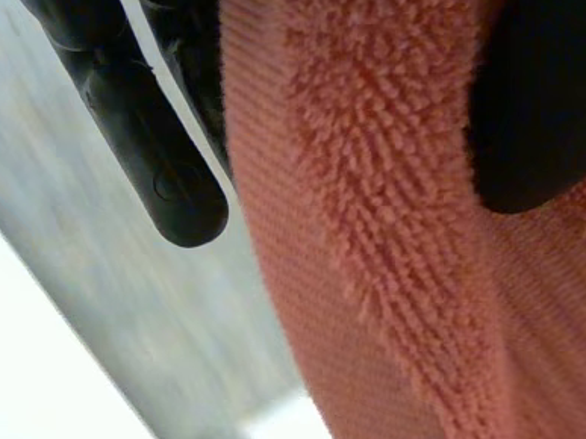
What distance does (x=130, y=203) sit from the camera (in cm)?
62.8

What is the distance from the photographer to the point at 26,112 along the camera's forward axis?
0.604m

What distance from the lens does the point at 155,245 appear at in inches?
25.25

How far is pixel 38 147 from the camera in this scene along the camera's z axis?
0.615 metres

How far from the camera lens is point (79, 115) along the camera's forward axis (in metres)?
0.604
